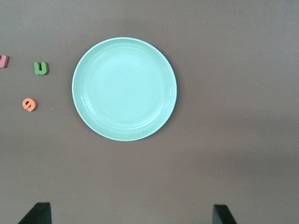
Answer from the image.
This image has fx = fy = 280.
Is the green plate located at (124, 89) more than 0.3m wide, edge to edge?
no

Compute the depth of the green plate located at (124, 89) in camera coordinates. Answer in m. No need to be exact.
Looks like 0.54m.

